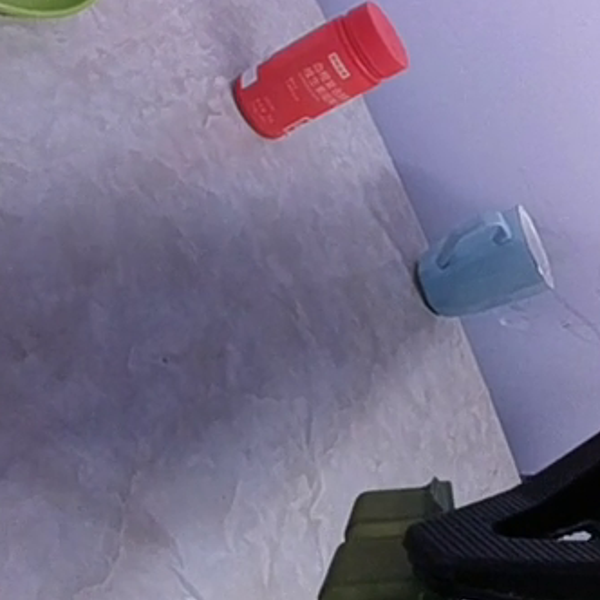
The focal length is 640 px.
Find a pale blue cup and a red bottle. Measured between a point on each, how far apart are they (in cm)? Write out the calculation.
Pale blue cup: at (492, 264), depth ~ 53.2 cm
Red bottle: at (356, 49), depth ~ 35.2 cm
Gap across the image ~ 15.7 cm
Depth gap = 53.2 - 35.2 = 18.0 cm
Total distance = sqrt(gap across the image**2 + depth gap**2) = sqrt(15.7**2 + 18.0**2) = 23.9 cm
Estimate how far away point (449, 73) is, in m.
0.658
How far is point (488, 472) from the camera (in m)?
0.595
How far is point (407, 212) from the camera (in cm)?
62.6
